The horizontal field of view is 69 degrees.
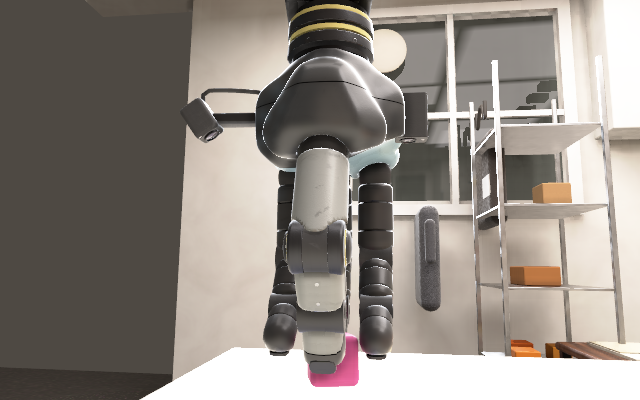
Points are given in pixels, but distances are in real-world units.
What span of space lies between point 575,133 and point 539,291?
3.576ft

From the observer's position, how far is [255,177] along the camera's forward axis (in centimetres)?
330.5

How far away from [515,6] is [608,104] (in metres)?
0.935

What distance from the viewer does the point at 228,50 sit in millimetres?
3476

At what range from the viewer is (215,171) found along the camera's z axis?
3.348 meters

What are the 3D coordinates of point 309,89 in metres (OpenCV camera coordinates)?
(-0.006, -0.063, 0.261)

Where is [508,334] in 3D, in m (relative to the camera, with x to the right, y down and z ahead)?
(0.880, 0.628, 2.156)

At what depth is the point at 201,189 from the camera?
131.54 inches

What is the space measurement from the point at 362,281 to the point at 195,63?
3.496m

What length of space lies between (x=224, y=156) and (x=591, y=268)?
2.573 metres

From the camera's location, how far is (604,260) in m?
2.944

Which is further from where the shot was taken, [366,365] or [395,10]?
[395,10]

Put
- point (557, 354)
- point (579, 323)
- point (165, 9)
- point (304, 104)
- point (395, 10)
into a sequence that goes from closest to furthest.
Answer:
point (304, 104) → point (557, 354) → point (579, 323) → point (395, 10) → point (165, 9)

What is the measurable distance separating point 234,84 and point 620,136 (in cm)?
264.7

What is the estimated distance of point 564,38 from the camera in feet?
10.307

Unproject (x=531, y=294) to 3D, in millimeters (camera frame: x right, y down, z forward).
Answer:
(1359, 607, 2967)

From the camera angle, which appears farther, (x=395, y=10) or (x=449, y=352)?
(x=395, y=10)

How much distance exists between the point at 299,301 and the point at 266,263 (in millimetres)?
3003

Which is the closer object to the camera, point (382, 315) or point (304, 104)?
point (304, 104)

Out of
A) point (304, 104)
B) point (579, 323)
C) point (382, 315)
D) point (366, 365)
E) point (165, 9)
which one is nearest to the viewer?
point (304, 104)

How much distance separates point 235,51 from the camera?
11.376 feet

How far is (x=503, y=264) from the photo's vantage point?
2.204 meters

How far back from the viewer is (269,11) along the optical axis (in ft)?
11.422
